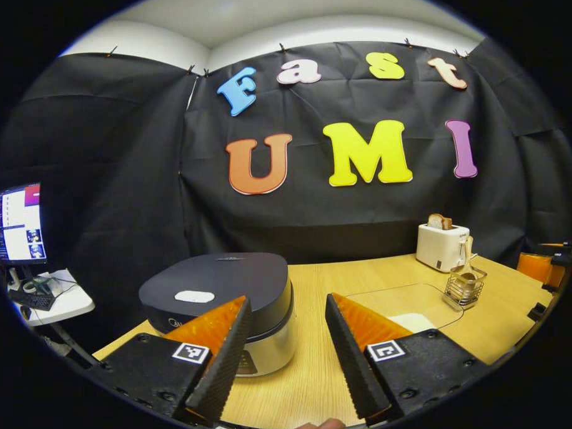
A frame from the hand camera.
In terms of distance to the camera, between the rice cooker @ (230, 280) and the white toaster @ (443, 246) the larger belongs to the white toaster.
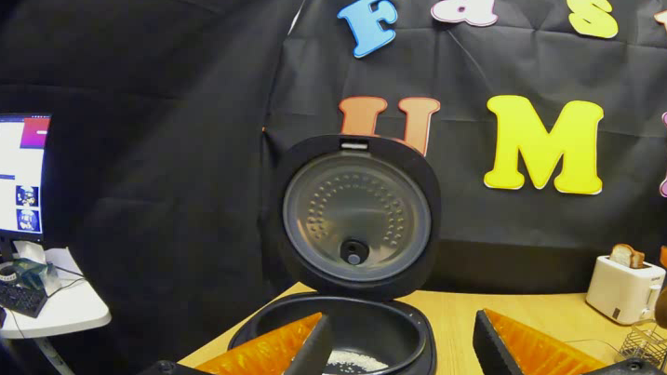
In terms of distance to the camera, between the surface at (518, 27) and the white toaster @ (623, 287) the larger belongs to the surface at (518, 27).
